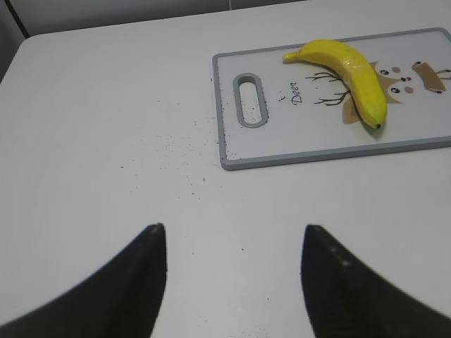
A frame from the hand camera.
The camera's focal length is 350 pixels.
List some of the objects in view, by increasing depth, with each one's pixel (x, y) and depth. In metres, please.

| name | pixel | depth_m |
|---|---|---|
| yellow banana | [360, 77] | 0.445 |
| gray cutting board | [270, 112] | 0.469 |

